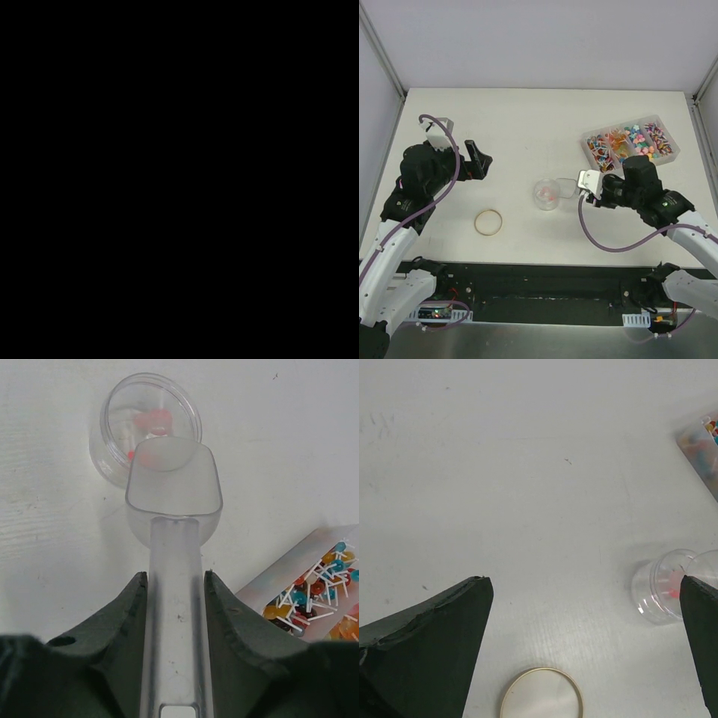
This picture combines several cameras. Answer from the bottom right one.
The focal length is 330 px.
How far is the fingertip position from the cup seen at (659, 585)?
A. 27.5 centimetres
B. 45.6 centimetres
A. 27.5 centimetres
